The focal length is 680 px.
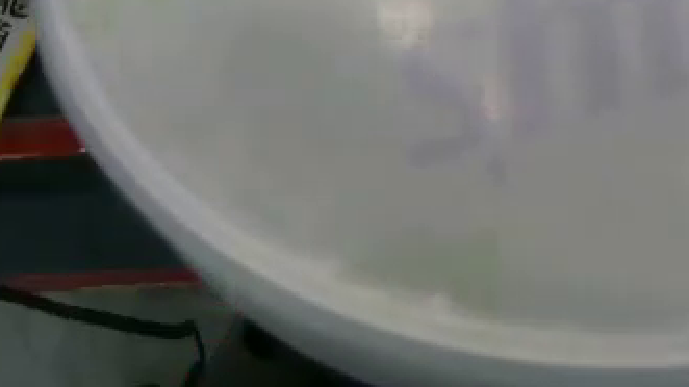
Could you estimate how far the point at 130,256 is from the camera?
1.051 meters

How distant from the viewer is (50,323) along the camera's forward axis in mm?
1118

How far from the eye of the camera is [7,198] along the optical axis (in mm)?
1109

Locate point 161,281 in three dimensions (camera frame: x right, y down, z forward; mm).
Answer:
(-269, 132, 1065)

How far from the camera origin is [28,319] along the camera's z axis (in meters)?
1.125

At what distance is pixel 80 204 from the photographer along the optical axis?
1081mm

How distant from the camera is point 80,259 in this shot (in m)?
1.062

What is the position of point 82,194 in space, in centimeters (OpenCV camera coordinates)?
(-39.0, 0.1, 108.5)

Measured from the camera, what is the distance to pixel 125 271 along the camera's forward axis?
104.3 centimetres

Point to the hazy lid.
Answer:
(540, 78)

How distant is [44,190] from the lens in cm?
109.9
